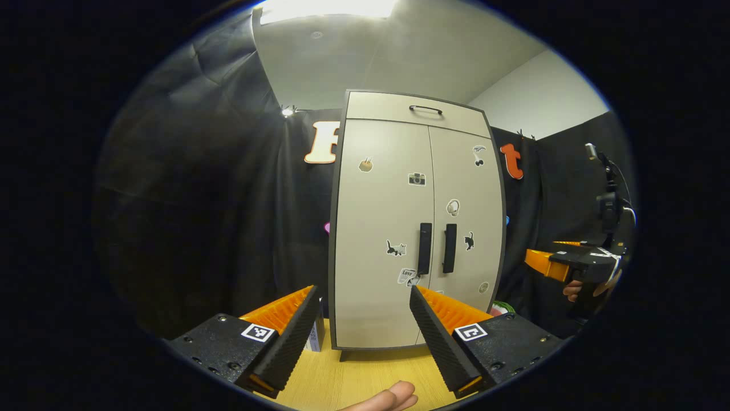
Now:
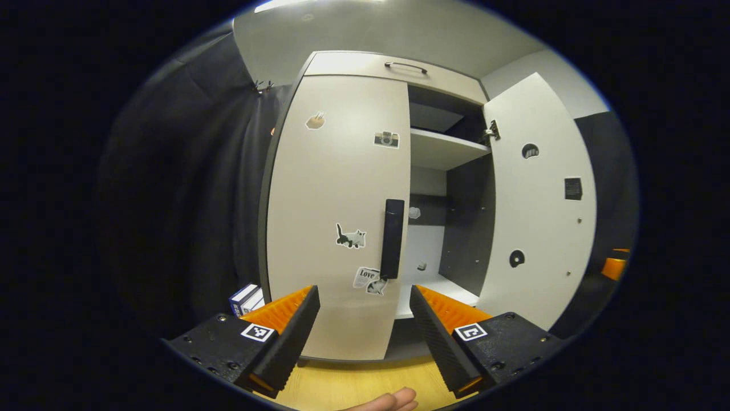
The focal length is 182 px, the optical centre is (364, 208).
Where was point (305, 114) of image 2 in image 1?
[356, 158]
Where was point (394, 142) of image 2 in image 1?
[422, 181]
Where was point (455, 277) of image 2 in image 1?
hidden
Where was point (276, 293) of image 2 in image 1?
[339, 292]
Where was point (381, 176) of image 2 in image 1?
[415, 207]
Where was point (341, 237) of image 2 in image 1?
[390, 249]
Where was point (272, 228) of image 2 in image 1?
[339, 245]
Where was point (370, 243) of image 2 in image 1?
[409, 252]
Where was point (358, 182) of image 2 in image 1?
[400, 211]
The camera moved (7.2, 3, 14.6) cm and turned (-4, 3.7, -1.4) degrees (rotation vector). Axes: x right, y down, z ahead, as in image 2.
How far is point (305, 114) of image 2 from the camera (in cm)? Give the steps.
Same point in image 1: (356, 158)
Lens distortion: too large to triangulate
Depth ≈ 30.8 cm
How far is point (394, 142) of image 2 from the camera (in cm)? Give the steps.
Same point in image 1: (422, 181)
Lens distortion: too large to triangulate
Depth ≈ 32.4 cm
